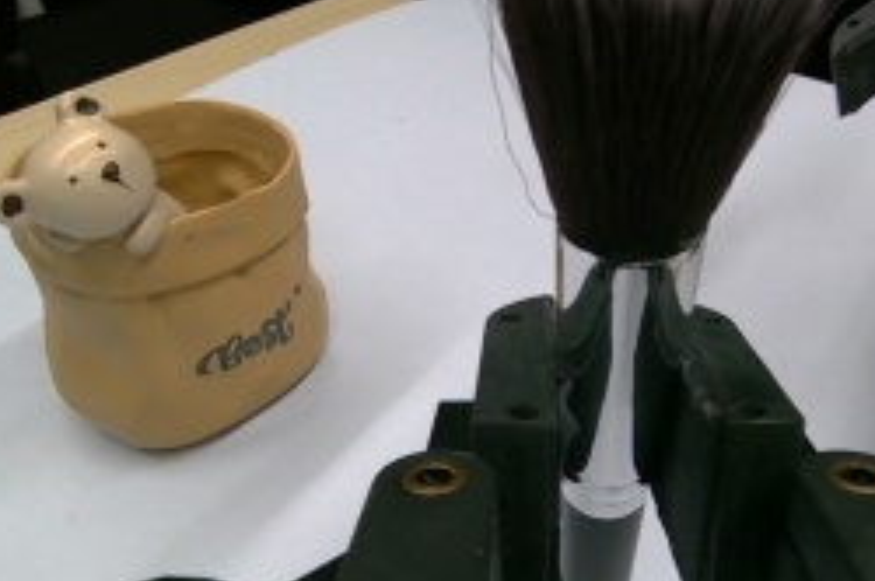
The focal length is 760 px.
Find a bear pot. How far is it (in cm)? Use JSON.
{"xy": [173, 295], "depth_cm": 19.8}
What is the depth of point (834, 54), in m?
0.198
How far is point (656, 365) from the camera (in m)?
0.089
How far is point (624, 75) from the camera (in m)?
0.065
